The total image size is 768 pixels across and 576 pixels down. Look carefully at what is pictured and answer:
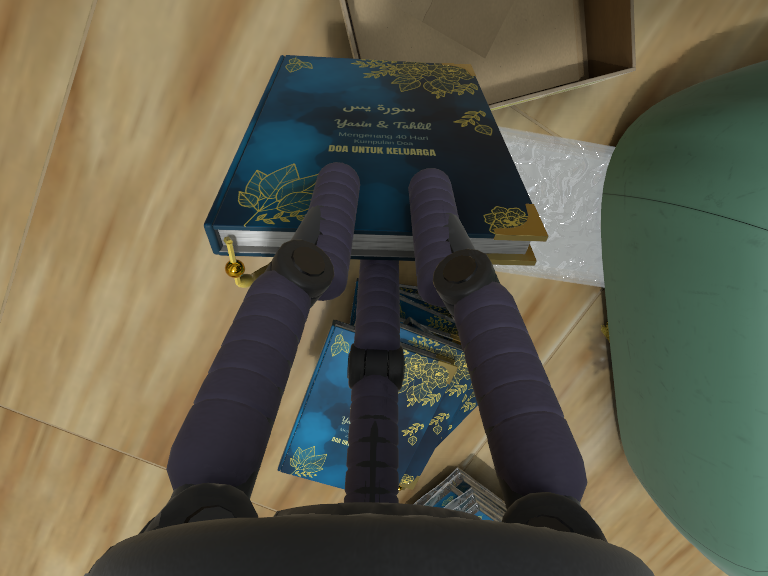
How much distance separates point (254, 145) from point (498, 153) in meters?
0.097

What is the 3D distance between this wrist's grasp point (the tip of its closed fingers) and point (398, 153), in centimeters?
4.3

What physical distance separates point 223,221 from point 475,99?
0.456ft

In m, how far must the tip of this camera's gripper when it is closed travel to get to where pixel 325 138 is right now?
0.056

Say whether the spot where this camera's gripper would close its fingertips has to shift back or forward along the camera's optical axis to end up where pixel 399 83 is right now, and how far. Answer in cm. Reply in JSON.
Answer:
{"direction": "forward", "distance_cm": 7.4}

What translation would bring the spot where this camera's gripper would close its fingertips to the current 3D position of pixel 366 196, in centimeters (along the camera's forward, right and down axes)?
(0.7, -0.5, -1.1)

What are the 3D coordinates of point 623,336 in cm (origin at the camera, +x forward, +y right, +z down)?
(43.5, 26.3, 5.3)

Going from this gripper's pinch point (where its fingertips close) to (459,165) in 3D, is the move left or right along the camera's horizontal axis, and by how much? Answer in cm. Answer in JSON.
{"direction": "right", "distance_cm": 3.0}

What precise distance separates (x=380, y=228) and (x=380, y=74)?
12.7cm

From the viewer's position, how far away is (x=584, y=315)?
1.586 ft

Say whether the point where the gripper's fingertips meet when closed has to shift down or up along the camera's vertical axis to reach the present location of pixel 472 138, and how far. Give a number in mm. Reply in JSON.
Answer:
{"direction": "up", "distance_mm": 43}

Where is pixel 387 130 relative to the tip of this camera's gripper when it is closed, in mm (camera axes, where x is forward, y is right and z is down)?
(39, 2, -47)

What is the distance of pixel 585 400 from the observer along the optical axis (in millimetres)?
523

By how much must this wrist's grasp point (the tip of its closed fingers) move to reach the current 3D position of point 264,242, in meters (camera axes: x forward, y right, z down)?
(0.002, -0.039, 0.005)

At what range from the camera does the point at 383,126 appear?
0.170 meters

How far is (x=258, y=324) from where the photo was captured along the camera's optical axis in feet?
0.243

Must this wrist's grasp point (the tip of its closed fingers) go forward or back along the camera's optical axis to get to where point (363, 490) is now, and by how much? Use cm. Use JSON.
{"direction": "back", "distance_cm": 3.2}

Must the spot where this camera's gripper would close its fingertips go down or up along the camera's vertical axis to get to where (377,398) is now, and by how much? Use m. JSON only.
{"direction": "down", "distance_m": 0.051}

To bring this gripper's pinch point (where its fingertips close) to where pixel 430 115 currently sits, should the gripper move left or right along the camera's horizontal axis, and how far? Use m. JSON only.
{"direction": "right", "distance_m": 0.022}

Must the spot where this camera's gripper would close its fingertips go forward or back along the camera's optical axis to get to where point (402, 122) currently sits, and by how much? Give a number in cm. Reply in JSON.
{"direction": "forward", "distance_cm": 4.5}
